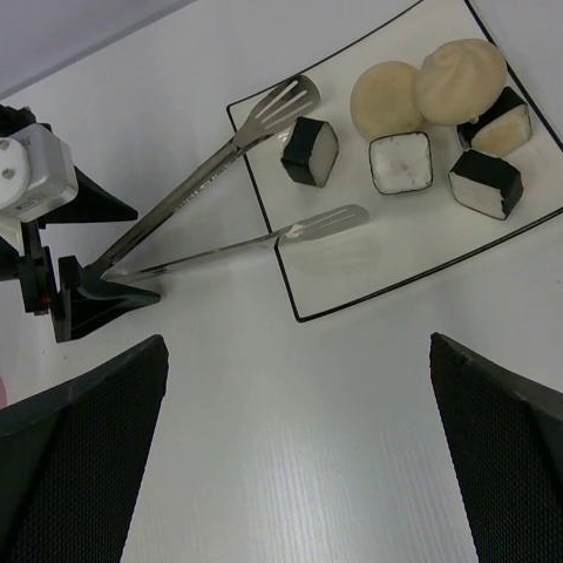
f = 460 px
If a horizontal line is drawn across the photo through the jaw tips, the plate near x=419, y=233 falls above it.
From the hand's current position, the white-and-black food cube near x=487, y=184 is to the right.
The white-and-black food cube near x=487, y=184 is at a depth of 0.29 m.
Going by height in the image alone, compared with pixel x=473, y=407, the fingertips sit higher.
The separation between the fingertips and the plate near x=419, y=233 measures 0.22 m.
